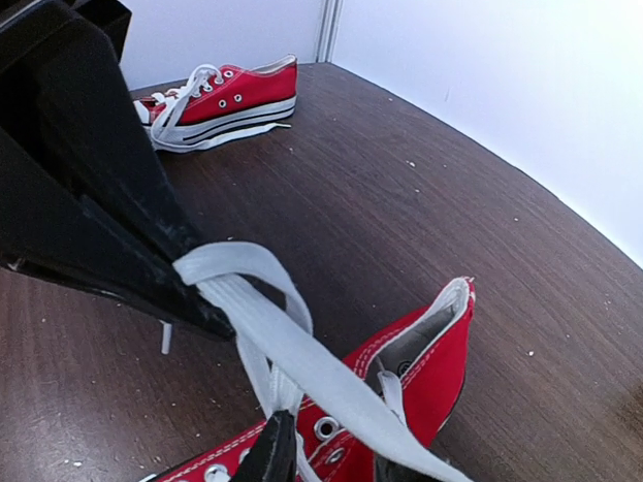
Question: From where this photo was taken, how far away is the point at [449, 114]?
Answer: 21.2 inches.

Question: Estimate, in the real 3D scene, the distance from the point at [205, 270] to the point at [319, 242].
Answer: 8.3 inches.

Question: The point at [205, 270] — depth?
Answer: 2.7 inches.

